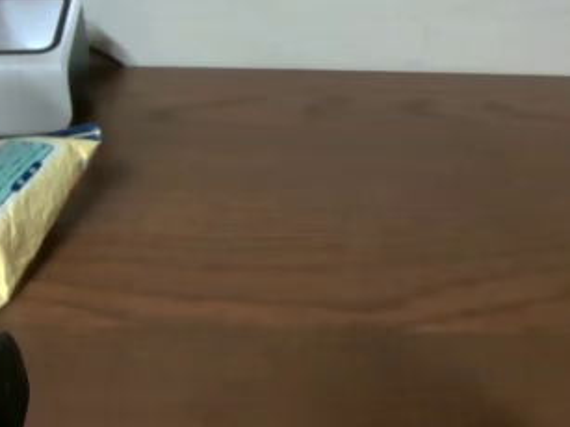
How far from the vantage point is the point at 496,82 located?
570 mm

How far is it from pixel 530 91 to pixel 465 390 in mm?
360

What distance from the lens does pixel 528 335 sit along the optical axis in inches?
12.36

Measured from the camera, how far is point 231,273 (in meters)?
0.36

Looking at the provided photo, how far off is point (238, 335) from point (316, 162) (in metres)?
0.18

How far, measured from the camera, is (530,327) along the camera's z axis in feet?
1.04

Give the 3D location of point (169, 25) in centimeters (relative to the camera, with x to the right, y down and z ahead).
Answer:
(-11.2, -18.4, 58.3)

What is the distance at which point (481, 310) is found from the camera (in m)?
0.33

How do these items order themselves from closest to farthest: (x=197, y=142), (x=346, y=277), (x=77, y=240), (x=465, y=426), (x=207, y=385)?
(x=465, y=426)
(x=207, y=385)
(x=346, y=277)
(x=77, y=240)
(x=197, y=142)

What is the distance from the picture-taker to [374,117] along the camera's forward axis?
512 mm

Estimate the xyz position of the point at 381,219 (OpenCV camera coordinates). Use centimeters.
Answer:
(6.4, 0.4, 39.7)

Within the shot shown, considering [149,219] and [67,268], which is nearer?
[67,268]

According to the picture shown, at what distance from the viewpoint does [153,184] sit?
43.5 centimetres

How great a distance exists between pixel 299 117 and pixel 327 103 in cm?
3.8

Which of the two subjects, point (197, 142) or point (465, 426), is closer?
point (465, 426)

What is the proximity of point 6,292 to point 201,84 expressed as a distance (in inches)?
11.76

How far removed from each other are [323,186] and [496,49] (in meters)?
0.27

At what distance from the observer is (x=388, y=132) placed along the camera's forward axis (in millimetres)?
490

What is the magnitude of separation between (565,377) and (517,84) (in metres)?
0.35

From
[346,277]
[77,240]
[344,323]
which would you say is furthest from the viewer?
[77,240]

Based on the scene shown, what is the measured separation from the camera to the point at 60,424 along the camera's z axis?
11.10 inches

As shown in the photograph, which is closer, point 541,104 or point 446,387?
point 446,387

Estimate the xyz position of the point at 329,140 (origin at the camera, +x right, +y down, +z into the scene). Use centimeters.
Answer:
(3.6, -6.0, 48.3)
